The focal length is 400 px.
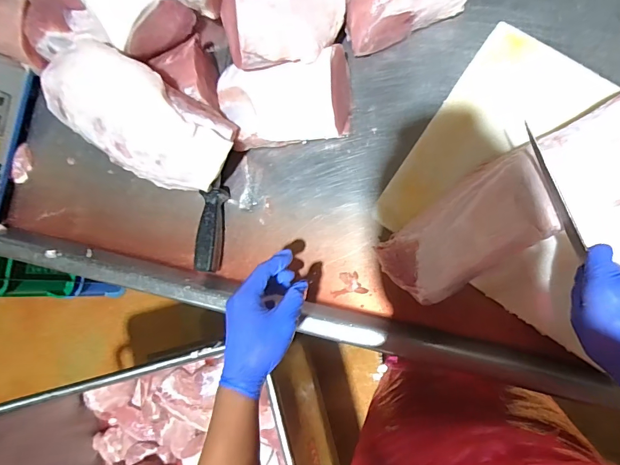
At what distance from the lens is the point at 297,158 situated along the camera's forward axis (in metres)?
0.603

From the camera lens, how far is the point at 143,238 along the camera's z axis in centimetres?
64.5

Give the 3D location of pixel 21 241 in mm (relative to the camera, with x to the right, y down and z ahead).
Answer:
(-447, 19, 686)

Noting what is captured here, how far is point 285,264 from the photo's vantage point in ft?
1.605

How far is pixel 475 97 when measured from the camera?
513 mm

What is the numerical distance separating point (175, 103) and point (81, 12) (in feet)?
0.808

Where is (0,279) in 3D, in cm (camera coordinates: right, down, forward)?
(-81.7, 13.3, 116.5)

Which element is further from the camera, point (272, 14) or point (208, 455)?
point (272, 14)

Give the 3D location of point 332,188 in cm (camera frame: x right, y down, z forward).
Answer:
(3.4, -6.1, 58.2)

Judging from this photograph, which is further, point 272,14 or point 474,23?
point 474,23

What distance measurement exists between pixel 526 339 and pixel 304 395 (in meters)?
0.650

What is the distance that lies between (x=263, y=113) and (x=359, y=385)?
104.6 centimetres

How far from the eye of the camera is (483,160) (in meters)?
0.508

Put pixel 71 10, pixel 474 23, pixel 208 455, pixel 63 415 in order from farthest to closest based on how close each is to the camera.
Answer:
pixel 63 415 → pixel 71 10 → pixel 474 23 → pixel 208 455

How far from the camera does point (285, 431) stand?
71.9 centimetres

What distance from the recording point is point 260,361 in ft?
1.325

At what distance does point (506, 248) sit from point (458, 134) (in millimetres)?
175

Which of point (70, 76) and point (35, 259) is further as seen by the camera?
point (35, 259)

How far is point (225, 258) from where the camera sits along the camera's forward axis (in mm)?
607

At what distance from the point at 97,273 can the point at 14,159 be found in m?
0.243

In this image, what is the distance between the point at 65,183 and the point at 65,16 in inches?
9.43

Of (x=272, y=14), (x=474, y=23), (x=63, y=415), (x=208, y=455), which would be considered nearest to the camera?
(x=208, y=455)

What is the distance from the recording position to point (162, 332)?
1663 mm
